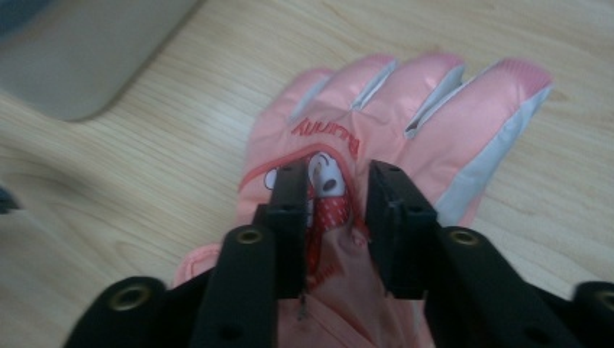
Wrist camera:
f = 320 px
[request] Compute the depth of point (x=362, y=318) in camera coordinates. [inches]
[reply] 3.6
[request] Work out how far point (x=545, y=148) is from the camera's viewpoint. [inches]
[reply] 8.0
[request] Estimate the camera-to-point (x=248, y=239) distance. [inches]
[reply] 2.8
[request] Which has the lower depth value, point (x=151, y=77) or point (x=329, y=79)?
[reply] point (x=329, y=79)
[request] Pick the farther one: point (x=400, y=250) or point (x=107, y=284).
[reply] point (x=107, y=284)
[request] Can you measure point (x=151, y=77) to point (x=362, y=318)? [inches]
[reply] 8.4
